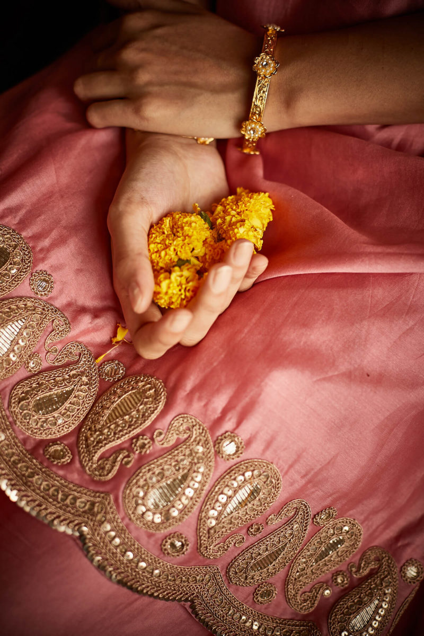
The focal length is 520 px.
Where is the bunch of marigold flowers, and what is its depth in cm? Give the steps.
Pixel: (202, 242)
Endpoints: (155, 280), (267, 193)
Size in the image = sqrt((267 - 155)**2 + (280 - 193)**2) = 142 px
Physical size ~ 6.3 cm
Depth = focal length * physical size / size in the image = 520 * 6.3 / 142 = 23.1 cm
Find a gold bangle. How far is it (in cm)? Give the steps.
Pixel: (261, 90)
Endpoints: (248, 153), (274, 24)
Size in the image = sqrt((274 - 248)**2 + (153 - 24)**2) = 132 px
Physical size ~ 6.5 cm
Depth = focal length * physical size / size in the image = 520 * 6.5 / 132 = 25.6 cm
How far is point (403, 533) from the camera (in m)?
0.235
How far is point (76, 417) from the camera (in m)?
0.209
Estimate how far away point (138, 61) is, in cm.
27.4
